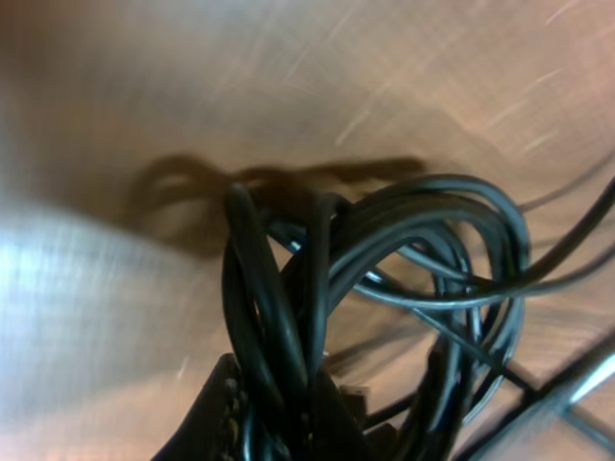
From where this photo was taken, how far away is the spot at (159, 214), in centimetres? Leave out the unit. 8.7
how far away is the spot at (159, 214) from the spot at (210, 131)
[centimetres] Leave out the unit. 2.1
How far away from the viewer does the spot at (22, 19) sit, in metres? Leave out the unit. 0.058
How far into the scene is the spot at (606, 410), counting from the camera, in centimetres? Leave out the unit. 43.2
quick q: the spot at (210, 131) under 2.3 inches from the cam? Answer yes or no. no
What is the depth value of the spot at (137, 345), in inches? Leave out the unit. 4.2
